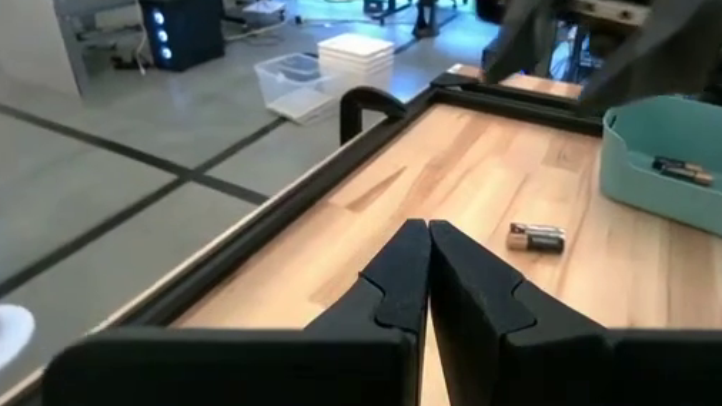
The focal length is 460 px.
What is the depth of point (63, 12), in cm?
266.7
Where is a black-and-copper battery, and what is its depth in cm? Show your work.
Location: (531, 237)
Edges: (508, 235), (564, 240)
Span in the image = √((564 - 508)² + (240 - 235)²) = 56 px
Physical span ≈ 4.8 cm
Distance = focal length · physical span / span in the image = 460 · 4.8 / 56 = 39.4 cm
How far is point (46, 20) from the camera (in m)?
2.68
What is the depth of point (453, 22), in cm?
449.1
